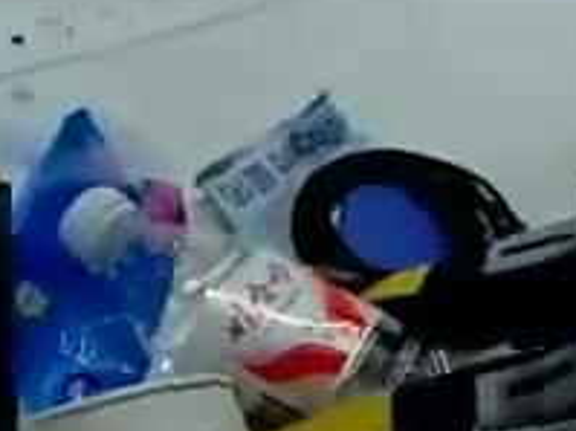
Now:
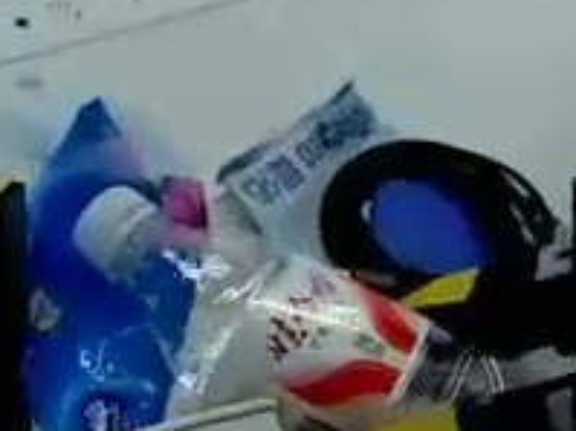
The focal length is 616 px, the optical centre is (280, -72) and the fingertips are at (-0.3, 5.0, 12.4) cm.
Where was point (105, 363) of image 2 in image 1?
[88, 348]
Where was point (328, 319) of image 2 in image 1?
[283, 306]
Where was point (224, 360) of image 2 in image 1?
[188, 341]
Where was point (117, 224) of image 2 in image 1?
[98, 219]
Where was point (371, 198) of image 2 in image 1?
[342, 202]
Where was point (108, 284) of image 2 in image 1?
[91, 275]
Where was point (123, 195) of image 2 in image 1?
[104, 193]
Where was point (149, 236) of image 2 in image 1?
[128, 231]
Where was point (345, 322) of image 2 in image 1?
[299, 309]
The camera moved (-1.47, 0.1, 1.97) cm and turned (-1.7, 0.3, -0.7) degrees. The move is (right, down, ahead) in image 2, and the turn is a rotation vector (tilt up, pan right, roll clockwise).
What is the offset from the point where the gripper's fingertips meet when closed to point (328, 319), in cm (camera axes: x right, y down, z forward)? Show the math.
In image 1: (283, 306)
Lens distortion: too large to triangulate
Estimated depth ≈ 14.9 cm
Right of the camera ≈ 1.3 cm
Down from the camera ≈ 11.1 cm
From the fingertips = (right, down, depth) - fingertips = (1.3, 11.1, 14.9) - (-0.3, 5.0, 12.4) = (1.6, 6.1, 2.5) cm
Between the fingers? no
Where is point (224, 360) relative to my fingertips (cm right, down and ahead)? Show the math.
In image 1: (188, 341)
Lens distortion: significant, but it mostly cancels in the depth
With the camera's turn undone = (188, 341) rotated by (1.7, -0.3, 0.7) degrees = (182, 314)
Disparity in y = 314 - 360 = -46 px
Pixels from centre = 314 - (-72) = 386 px
Depth = (focal length · move down - pixels from centre · move ahead) / disparity = (616 · 0.1 - 386 · 1.97) / (-46) = (61.6 - 760.42) / (-46) = -698.82 / (-46) = 15.2 cm
Right of the camera ≈ -1.7 cm
Down from the camera ≈ 13.1 cm
From the fingertips = (right, down, depth) - fingertips = (-1.7, 13.1, 15.2) - (-0.3, 5.0, 12.4) = (-1.4, 8.1, 2.8) cm
Between the fingers? no
